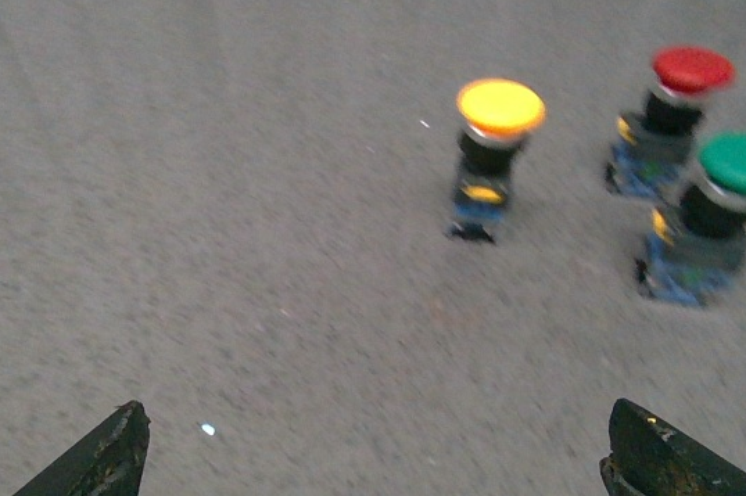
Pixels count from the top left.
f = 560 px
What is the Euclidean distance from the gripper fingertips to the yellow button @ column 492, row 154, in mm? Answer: 193mm in a straight line.
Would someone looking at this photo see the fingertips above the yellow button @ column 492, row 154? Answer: No.
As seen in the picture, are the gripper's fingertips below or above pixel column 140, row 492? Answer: In the picture, the gripper's fingertips are above pixel column 140, row 492.
